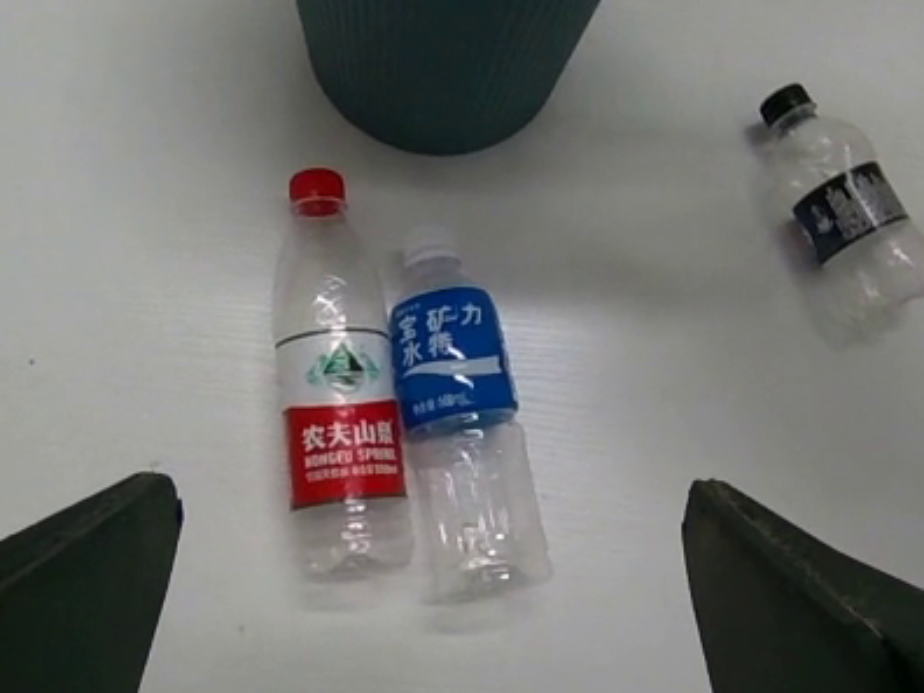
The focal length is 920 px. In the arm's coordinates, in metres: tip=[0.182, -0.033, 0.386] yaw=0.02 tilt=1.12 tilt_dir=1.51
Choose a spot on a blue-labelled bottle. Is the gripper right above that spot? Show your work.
Blue-labelled bottle: pixel (453, 374)
Where the gripper would land: (354, 577)
Error right in the picture ~ 0.048 m
Error up in the picture ~ 0.102 m
Picture right, in the arm's axes = (cos(yaw), sin(yaw)) = (cos(0.02), sin(0.02)) = (1.000, 0.020)
Picture up, in the arm's axes = (-sin(yaw), cos(yaw)) = (-0.020, 1.000)
Move = error right * picture right + error up * picture up = 0.048 * (1.000, 0.020) + 0.102 * (-0.020, 1.000) = (0.046, 0.103) m
Goal = tip + move = (0.182, -0.033) + (0.046, 0.103) = (0.228, 0.070) m
Distance to move = sqrt(0.046**2 + 0.103**2) = 0.113 m
Lined up (within 0.02 m)? 0.113 >= 0.02, so no
